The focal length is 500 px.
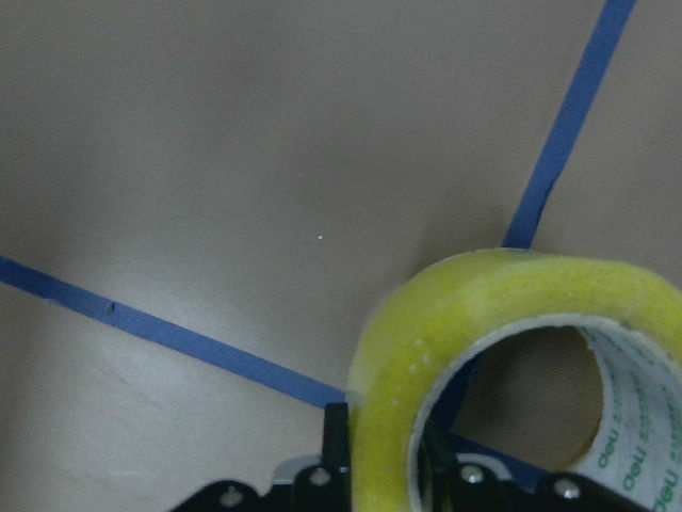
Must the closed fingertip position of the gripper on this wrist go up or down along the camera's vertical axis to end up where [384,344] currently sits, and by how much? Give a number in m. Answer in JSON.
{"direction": "up", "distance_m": 0.033}

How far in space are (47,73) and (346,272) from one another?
0.138 metres

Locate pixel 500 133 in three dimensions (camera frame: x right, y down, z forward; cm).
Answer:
(5.8, -4.5, 18.0)

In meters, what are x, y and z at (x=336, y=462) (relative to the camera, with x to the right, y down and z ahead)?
(-0.002, 0.050, 0.122)

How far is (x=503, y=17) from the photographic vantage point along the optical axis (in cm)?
17.7

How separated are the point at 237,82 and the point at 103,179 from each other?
0.211ft

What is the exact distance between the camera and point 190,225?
191 millimetres

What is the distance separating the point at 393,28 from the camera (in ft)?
0.588

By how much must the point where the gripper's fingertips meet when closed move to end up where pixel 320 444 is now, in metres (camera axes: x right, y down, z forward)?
(-0.021, 0.016, 0.035)

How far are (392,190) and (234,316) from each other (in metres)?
0.078

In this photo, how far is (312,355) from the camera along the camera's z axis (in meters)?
0.192

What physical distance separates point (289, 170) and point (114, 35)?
0.084 m

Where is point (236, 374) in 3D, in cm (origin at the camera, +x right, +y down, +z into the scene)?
(-4.2, 4.6, 19.5)

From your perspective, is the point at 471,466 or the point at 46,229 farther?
the point at 46,229

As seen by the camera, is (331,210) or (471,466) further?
(331,210)

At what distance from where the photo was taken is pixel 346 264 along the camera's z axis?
0.188 metres

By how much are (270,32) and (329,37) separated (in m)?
0.022

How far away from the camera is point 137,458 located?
0.660 feet

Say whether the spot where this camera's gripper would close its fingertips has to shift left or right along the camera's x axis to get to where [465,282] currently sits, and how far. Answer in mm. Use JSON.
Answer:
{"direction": "right", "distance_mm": 22}

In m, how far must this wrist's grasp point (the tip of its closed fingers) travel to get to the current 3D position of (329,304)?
0.053

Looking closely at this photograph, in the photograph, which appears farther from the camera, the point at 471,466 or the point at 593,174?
the point at 593,174

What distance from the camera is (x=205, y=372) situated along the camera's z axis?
0.196 metres

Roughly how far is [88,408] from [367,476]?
0.128 m

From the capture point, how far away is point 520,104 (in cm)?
17.9

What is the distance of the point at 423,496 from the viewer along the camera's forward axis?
0.137m

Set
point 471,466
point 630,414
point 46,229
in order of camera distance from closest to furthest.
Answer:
point 471,466, point 630,414, point 46,229

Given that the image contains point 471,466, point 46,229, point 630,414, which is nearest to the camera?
point 471,466
